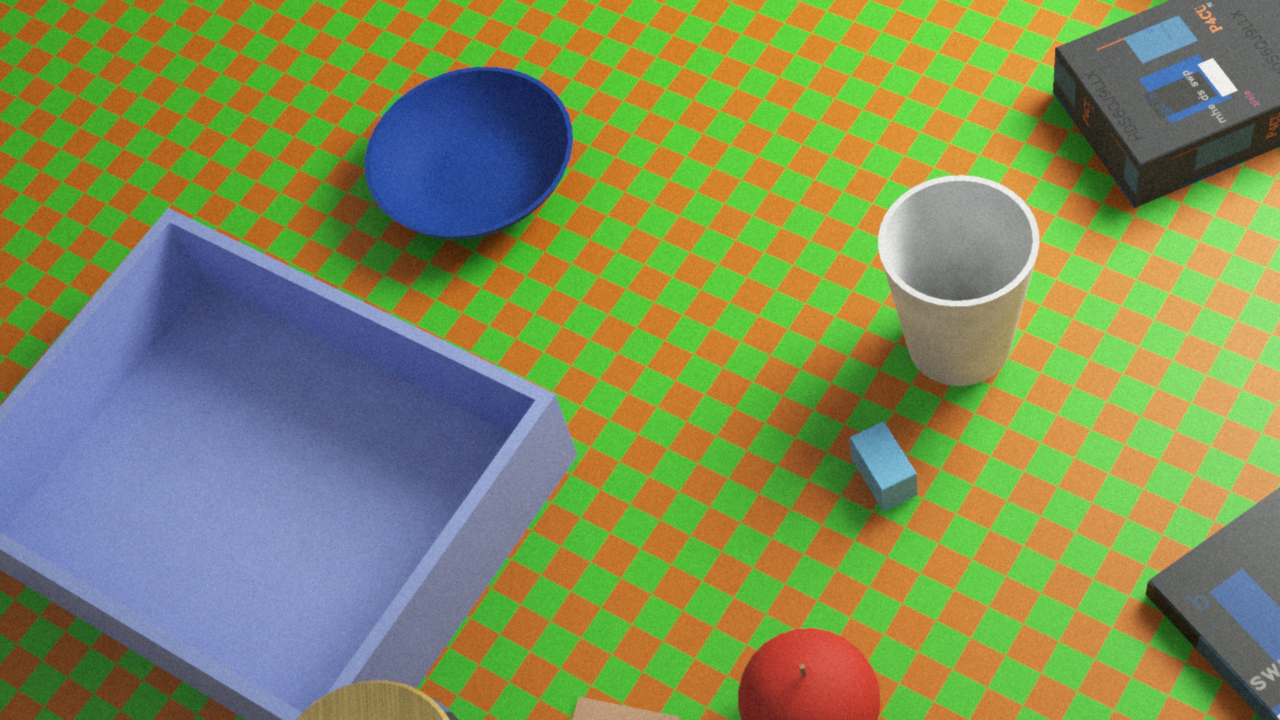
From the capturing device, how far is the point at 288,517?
1.01 m

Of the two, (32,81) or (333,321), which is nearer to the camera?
(333,321)

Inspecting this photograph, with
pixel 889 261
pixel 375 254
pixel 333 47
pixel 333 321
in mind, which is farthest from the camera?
pixel 333 47

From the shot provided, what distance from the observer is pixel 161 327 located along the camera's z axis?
1.08 m

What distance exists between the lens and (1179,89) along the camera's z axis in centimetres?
102.7

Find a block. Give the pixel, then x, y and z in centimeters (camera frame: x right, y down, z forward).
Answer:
(883, 466), at (12.2, 5.4, 95.3)

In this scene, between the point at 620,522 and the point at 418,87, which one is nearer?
the point at 620,522

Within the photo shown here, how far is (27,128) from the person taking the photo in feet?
3.92

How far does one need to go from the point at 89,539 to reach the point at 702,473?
0.33 meters

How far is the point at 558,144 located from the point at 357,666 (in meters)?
0.35

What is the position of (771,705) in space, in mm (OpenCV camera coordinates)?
(60, 157, 862)

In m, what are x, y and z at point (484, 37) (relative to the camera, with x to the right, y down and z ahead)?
(-0.097, -0.200, 1.176)

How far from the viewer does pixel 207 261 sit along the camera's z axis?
107.1 centimetres

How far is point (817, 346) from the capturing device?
3.359 feet

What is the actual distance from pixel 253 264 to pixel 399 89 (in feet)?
0.61

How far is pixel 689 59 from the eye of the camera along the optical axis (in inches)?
44.98

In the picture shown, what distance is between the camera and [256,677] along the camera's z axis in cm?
96.7

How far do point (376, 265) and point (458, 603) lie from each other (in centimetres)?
23.4
